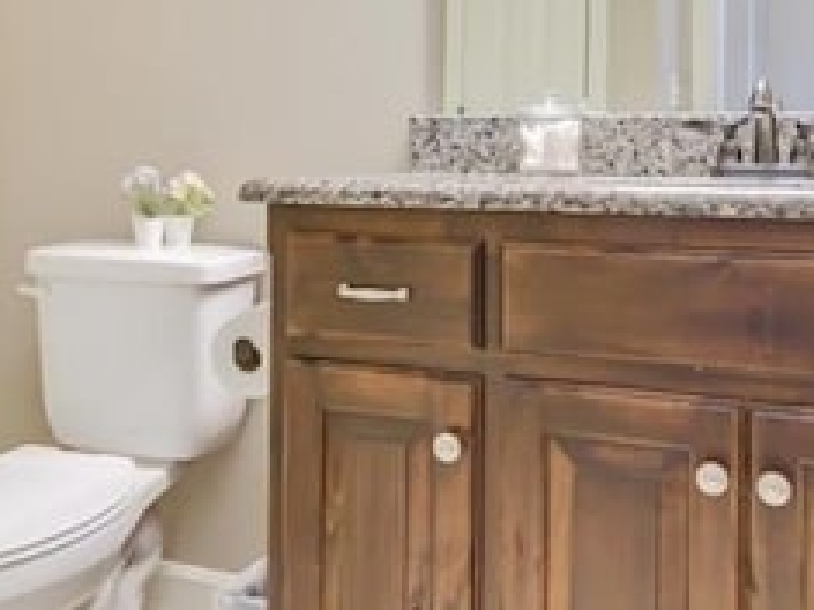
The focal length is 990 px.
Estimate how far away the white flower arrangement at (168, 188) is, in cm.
177.0
